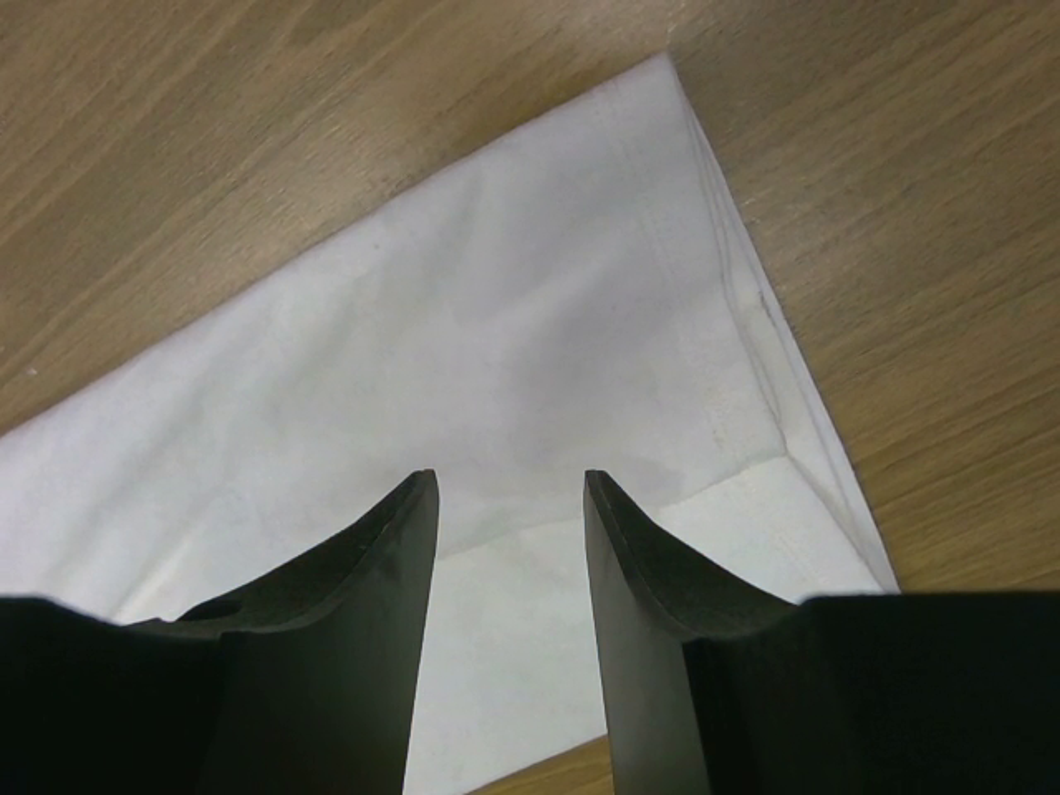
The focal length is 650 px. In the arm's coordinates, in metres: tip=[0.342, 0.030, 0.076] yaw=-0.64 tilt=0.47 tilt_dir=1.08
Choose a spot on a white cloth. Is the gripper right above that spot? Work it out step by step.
White cloth: pixel (554, 313)
Where the gripper would land: (528, 386)
Gap right in the image: about 0.008 m
Gap up in the image: about 0.023 m
Image right, in the arm's axes = (cos(yaw), sin(yaw)) = (cos(-0.64), sin(-0.64)) = (0.802, -0.597)
Image up, in the arm's axes = (-sin(yaw), cos(yaw)) = (0.597, 0.802)
Move = gap right * image right + gap up * image up = 0.008 * (0.802, -0.597) + 0.023 * (0.597, 0.802) = (0.020, 0.014) m
New position = tip + move = (0.342, 0.030) + (0.020, 0.014) = (0.362, 0.044) m
Distance to move = sqrt(0.020^2 + 0.014^2) = 0.024 m
Lined up (within 0.02 m)? 0.024 >= 0.02, so no
